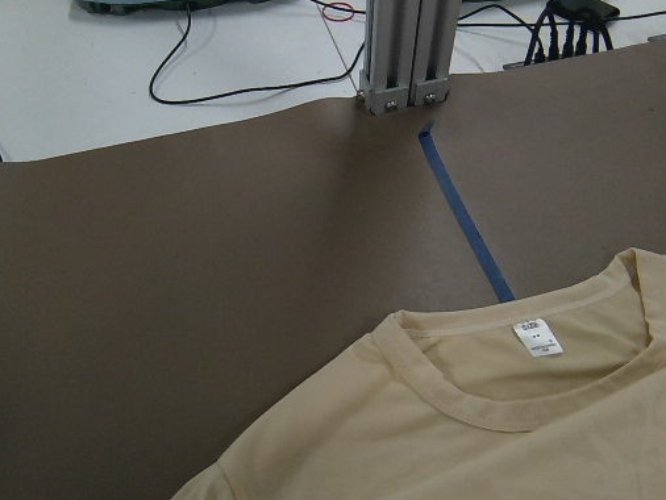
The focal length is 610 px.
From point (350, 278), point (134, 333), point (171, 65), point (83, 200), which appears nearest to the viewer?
point (134, 333)

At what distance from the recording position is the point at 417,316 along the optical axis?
37.9 cm

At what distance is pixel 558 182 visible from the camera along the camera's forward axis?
44.8 cm

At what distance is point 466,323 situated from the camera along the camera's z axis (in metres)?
0.378

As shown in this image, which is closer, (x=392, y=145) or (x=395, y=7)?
(x=395, y=7)

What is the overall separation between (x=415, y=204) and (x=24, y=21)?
0.619 meters

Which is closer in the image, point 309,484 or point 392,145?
point 309,484

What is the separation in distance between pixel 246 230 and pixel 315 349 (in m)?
0.105

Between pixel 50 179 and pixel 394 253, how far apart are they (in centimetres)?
26.6

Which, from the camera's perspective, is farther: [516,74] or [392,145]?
[516,74]

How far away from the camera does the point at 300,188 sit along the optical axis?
0.448 meters

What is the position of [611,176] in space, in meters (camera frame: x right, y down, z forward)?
(0.201, -0.053, 0.451)

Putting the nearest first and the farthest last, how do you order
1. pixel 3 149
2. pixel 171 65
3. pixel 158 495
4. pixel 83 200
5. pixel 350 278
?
pixel 158 495 → pixel 350 278 → pixel 83 200 → pixel 3 149 → pixel 171 65

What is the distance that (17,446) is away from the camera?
33.1cm

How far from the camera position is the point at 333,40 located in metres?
0.735

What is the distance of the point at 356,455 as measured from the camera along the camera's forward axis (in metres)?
0.328

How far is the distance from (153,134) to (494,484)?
1.604 ft

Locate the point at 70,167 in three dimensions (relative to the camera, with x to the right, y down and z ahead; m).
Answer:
(-0.203, -0.064, 0.464)

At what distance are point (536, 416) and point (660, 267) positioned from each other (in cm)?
13.9

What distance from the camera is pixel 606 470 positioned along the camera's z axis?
0.323 metres

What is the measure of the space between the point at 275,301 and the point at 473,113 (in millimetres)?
231

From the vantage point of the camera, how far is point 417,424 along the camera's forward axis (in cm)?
33.8

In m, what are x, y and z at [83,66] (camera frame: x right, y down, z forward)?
(-0.294, -0.217, 0.710)
